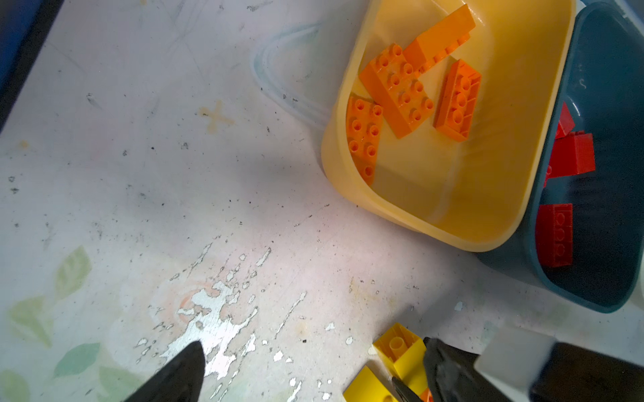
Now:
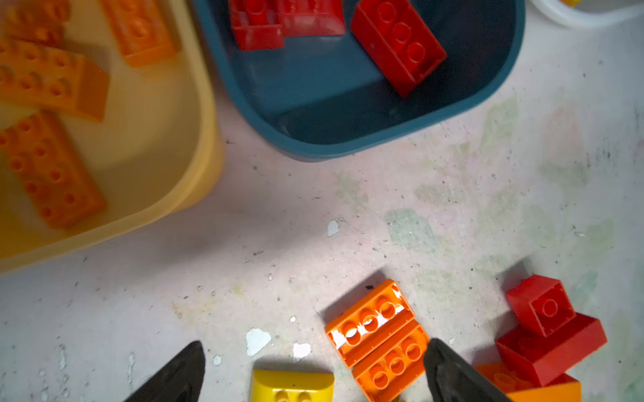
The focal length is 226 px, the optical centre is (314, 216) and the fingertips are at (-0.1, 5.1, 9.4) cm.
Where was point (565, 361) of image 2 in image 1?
out of view
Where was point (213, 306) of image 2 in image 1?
[371, 300]
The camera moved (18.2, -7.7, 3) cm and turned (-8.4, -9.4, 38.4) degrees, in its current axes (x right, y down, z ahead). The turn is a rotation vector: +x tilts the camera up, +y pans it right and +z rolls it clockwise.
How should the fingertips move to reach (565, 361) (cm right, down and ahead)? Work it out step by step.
In image 1: out of view, so can't triangulate
Depth by eye ~ 17.3 cm
Right of the camera ~ 19.4 cm
Down from the camera ~ 10.3 cm
Offset = (right, down, depth) - fingertips = (19.4, 10.3, 17.3) - (-0.1, 5.1, 9.4) = (19.5, 5.2, 7.9) cm
Would closing now pinch that exact spot? no
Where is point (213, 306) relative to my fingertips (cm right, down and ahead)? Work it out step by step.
In image 1: (371, 300)
Lens distortion: small
Corrected for the turn = (371, 300) rotated by (8.4, 9.4, -38.4) degrees = (439, 204)
Shift in x = 439 - 213 = 226 px
Pixels from centre = 439 - 314 = 125 px
Depth = (focal length * move right - pixels from centre * move ahead) / shift = (226 * 18.2 - 125 * 3) / 226 = (4113.2 - 375) / 226 = 3738.2 / 226 = 16.5 cm
Right of the camera ~ -7.4 cm
Down from the camera ~ 6.1 cm
Offset = (right, down, depth) - fingertips = (-7.4, 6.1, 16.5) - (-0.1, 5.1, 9.4) = (-7.3, 1.0, 7.1) cm
Would closing now pinch that exact spot? no
